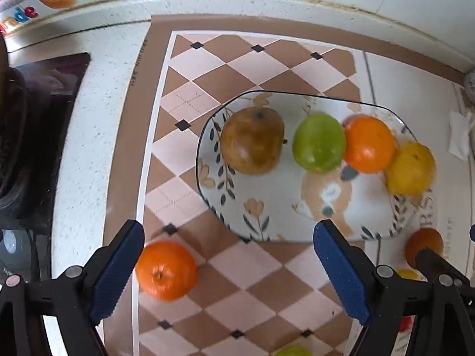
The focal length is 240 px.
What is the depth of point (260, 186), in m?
0.252
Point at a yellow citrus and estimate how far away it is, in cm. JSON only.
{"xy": [410, 168], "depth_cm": 19.6}
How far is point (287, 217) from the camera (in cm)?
24.0
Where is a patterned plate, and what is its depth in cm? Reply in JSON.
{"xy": [265, 218], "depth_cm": 23.9}
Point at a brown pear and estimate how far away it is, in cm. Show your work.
Pixel: (252, 139)
Edges: (224, 162), (283, 119)
Apparent size = √((283 − 224)² + (162 − 119)²) = 73 px
Real size ≈ 6.5 cm
Depth = focal length × real size / apparent size = 240 × 6.5 / 73 = 21.4 cm
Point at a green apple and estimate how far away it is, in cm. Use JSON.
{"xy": [318, 142], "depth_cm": 21.1}
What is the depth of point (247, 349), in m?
0.212
